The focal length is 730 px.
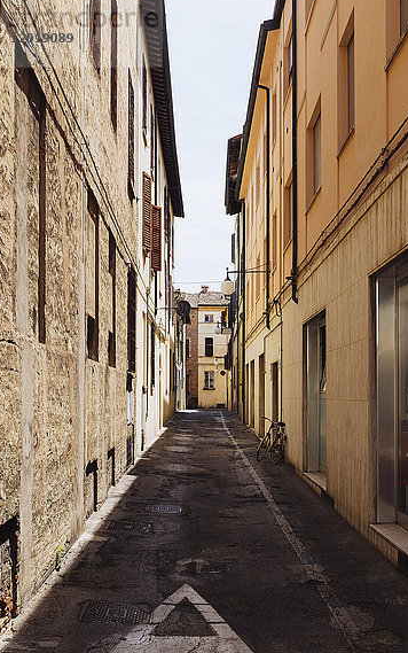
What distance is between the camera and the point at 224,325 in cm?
5437

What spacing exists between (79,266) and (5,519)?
11.2 ft

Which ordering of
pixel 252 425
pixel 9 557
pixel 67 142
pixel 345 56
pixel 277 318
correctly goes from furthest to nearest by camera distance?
1. pixel 252 425
2. pixel 277 318
3. pixel 345 56
4. pixel 67 142
5. pixel 9 557

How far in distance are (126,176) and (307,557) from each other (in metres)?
8.35

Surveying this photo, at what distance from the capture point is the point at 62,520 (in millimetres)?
6414

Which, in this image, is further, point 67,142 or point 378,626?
point 67,142

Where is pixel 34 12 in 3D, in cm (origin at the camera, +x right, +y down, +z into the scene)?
(-124, -231, 535)

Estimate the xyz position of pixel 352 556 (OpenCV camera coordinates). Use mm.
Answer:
(1340, 2069, 6572)

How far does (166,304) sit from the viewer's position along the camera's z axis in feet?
95.6

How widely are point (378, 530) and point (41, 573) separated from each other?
3.05 m

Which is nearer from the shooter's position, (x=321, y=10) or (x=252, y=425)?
(x=321, y=10)

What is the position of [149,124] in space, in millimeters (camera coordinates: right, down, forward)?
(-1411, -5228, 18880)

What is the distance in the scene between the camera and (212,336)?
232 feet

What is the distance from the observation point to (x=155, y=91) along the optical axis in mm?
20475

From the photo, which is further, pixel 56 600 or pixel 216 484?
pixel 216 484

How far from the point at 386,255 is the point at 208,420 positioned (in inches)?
1051

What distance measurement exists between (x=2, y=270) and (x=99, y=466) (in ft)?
16.1

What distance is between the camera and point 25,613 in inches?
193

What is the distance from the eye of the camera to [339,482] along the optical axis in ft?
28.1

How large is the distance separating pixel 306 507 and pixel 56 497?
4.01 meters

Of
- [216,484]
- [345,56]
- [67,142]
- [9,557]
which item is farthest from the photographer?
[216,484]

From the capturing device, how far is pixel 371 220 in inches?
279

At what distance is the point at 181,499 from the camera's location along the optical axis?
979 centimetres
